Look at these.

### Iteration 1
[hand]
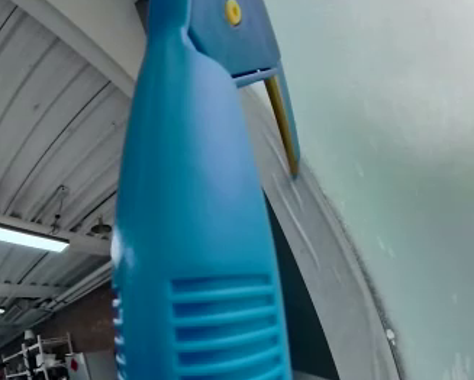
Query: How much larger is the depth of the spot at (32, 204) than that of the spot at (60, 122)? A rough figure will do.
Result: 33cm
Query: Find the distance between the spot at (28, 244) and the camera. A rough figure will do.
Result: 147cm
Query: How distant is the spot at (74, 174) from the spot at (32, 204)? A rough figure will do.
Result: 56cm
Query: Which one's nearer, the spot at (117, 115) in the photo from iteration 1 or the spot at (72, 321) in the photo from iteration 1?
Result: the spot at (117, 115) in the photo from iteration 1

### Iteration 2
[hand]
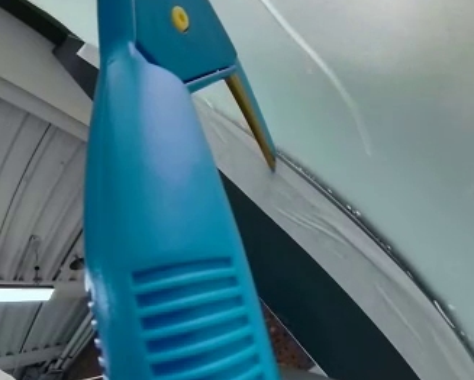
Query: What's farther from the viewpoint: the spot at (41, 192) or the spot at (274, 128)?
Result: the spot at (41, 192)
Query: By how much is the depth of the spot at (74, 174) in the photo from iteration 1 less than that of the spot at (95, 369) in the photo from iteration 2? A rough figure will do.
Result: 63cm
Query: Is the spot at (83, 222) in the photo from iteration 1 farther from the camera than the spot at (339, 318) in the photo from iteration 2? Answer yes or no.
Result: yes
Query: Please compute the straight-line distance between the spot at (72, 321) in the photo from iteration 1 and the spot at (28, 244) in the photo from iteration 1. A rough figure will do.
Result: 233cm
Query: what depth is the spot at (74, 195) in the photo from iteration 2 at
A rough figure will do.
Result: 173cm
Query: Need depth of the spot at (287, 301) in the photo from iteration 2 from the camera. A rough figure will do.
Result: 20cm
